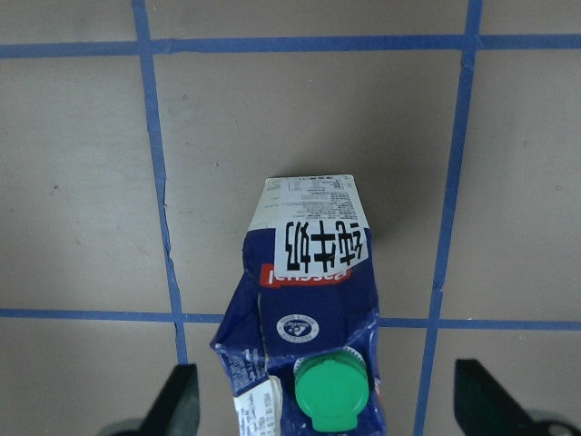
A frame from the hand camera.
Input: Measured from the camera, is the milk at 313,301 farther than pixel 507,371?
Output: No
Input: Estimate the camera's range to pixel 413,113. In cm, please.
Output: Approximately 31.9 centimeters
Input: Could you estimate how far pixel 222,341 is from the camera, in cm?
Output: Approximately 17.8 centimeters
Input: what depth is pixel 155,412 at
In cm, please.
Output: Approximately 11.3 centimeters
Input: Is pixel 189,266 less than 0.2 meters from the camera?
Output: No
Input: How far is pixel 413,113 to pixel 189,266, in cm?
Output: Approximately 23.0 centimeters
